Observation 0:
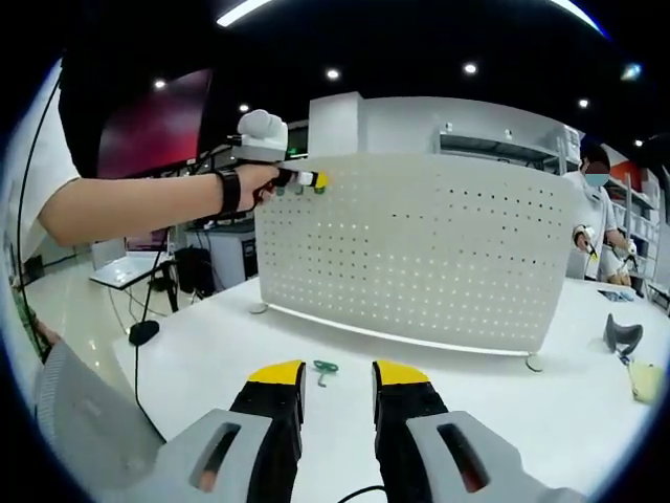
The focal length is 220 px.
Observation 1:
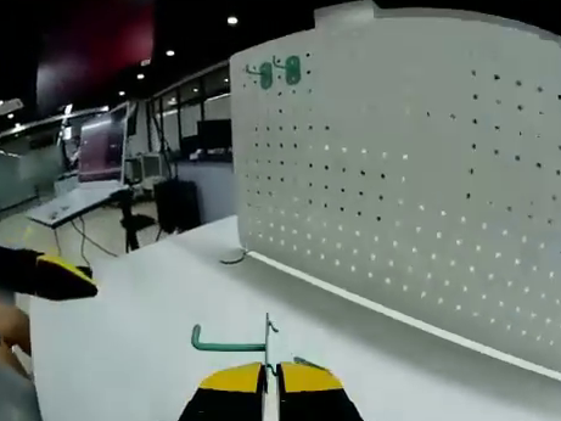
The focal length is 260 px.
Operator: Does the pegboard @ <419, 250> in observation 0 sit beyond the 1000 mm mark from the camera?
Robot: No
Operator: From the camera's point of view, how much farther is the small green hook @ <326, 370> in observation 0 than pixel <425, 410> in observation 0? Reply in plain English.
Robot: The distance from the camera to the small green hook @ <326, 370> in observation 0 exceeds that to pixel <425, 410> in observation 0 by 289 mm.
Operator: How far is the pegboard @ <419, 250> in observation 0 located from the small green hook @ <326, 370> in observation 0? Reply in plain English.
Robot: The Euclidean distance from the pegboard @ <419, 250> in observation 0 to the small green hook @ <326, 370> in observation 0 measures 268 mm.
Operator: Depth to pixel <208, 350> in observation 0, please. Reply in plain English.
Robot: The z-distance from the camera to pixel <208, 350> in observation 0 is 367 mm.
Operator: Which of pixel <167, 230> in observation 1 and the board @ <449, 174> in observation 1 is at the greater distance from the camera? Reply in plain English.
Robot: Of pixel <167, 230> in observation 1 and the board @ <449, 174> in observation 1, the more remote from the camera is pixel <167, 230> in observation 1.
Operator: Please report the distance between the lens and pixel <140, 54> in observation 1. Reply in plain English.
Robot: The z-distance from the camera to pixel <140, 54> in observation 1 is 447 mm.
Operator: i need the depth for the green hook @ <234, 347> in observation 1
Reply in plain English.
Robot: The green hook @ <234, 347> in observation 1 lies at roughly 258 mm from the camera.
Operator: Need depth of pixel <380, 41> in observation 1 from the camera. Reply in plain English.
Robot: Along the camera's viewing axis, pixel <380, 41> in observation 1 is 233 mm out.
